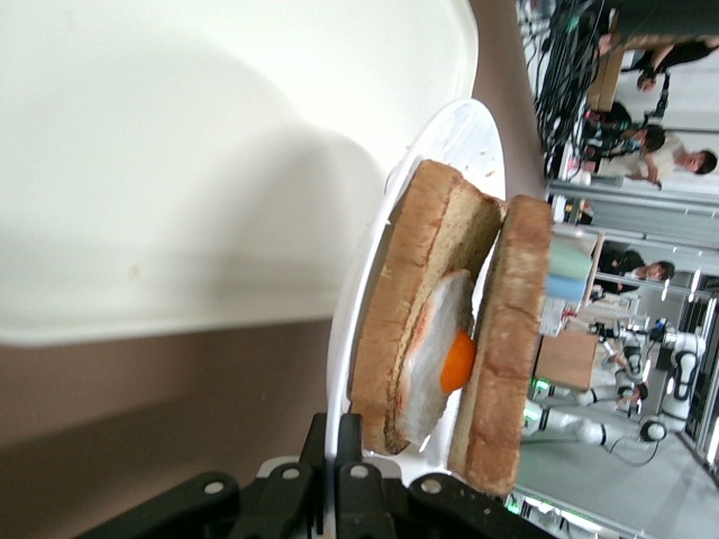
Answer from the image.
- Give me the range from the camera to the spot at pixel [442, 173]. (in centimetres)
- 17.4 centimetres
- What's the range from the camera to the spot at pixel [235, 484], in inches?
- 4.4 inches
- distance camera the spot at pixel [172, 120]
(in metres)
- 0.159 metres
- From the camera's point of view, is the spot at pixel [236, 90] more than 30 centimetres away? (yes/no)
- no
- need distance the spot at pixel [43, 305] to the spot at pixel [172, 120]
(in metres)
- 0.077 metres
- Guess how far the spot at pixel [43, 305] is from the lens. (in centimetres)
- 13.2 centimetres
